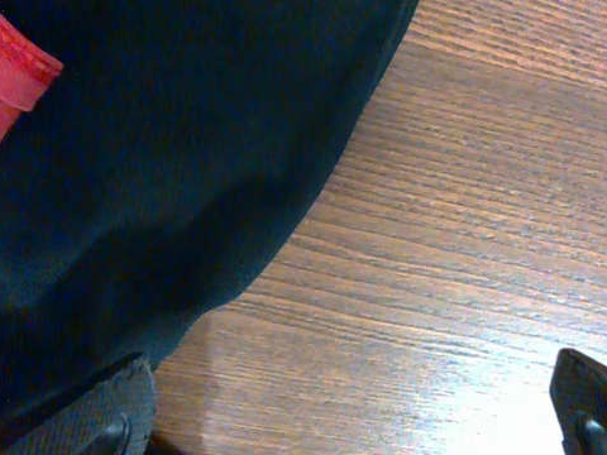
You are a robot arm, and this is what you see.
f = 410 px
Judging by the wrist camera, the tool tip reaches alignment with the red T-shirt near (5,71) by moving up.
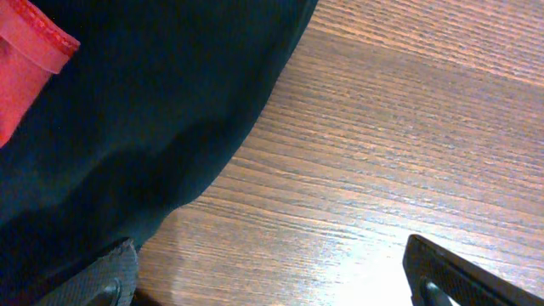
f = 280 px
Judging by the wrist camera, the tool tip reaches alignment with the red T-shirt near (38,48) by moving up.
